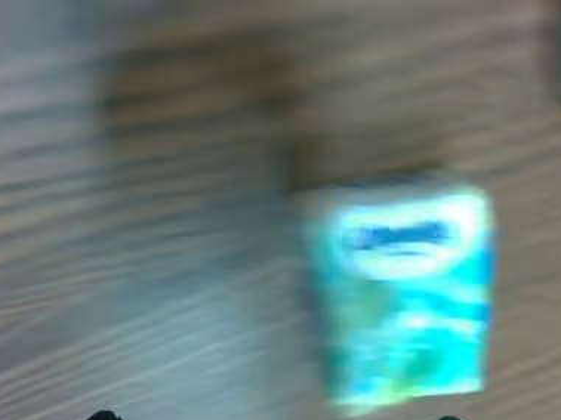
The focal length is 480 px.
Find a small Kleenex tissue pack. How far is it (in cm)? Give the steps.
Location: (398, 228)
Opposite edges: (322, 303), (490, 275)
Apparent size = sqrt((490 - 322)^2 + (303 - 275)^2) = 170 px
Physical size ≈ 5.7 cm
Depth = focal length * physical size / apparent size = 480 * 5.7 / 170 = 16.1 cm
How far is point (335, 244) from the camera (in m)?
0.147
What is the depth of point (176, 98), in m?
0.130
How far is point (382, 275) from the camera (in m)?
0.153
